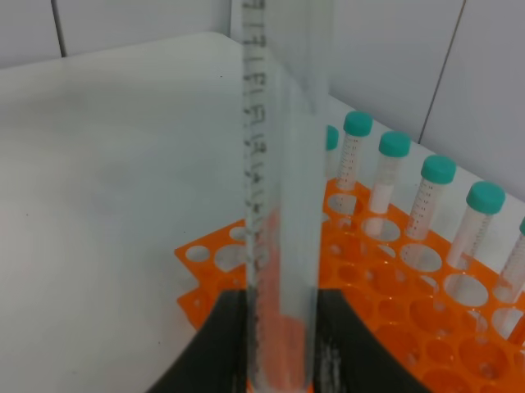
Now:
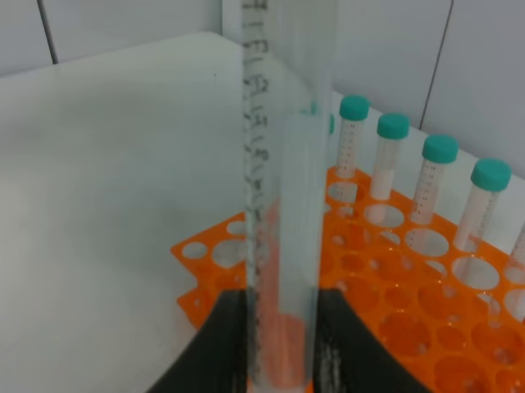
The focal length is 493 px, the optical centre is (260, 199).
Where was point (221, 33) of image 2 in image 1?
[229, 35]
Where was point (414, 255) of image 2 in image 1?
[408, 270]
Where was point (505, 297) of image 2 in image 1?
[493, 315]
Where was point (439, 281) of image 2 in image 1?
[430, 296]
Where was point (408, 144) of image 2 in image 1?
[408, 162]
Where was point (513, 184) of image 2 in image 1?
[506, 204]
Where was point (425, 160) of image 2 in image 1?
[423, 179]
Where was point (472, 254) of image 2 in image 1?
[464, 271]
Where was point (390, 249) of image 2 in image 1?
[386, 262]
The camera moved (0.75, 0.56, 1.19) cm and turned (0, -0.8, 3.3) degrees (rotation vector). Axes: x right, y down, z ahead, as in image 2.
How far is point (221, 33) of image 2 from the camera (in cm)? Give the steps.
Same point in image 1: (229, 35)
Lens distortion: small
Without the rotation = (229, 35) rotated by (0, 0.8, -3.3) degrees = (227, 37)
Parallax in x = 227 - 221 = 6 px, too small to triangulate
Depth: about 80.6 cm
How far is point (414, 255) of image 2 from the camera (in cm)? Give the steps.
Same point in image 1: (408, 270)
Lens distortion: small
Without the rotation = (408, 270) rotated by (0, 0.8, -3.3) degrees = (419, 261)
Parallax in y = 261 - 255 = 6 px, too small to triangulate
Depth: about 33.1 cm
